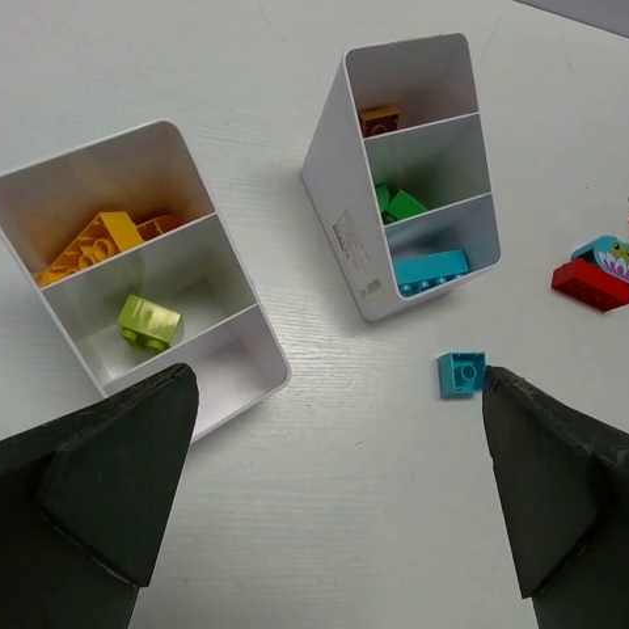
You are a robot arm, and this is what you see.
The remaining forward travel before the fingers are even with the red lego @ 579,278 is 233 millimeters.
The off-center distance of the red lego @ 579,278 from the gripper centerline is 201 millimeters right.
